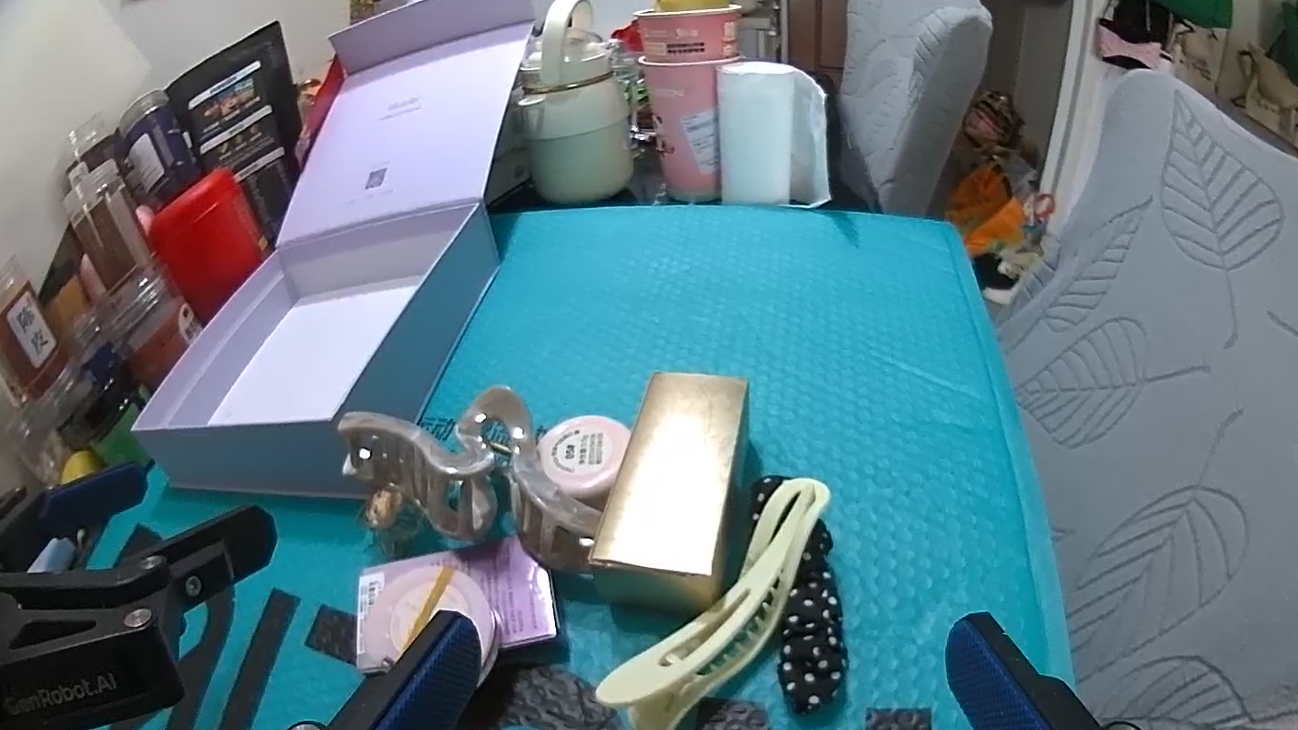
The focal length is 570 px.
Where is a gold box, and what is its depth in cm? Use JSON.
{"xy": [661, 549], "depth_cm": 19.4}
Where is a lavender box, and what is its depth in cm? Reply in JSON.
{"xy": [365, 295], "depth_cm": 39.1}
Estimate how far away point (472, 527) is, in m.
0.210
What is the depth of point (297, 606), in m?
0.215
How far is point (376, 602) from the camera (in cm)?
18.8
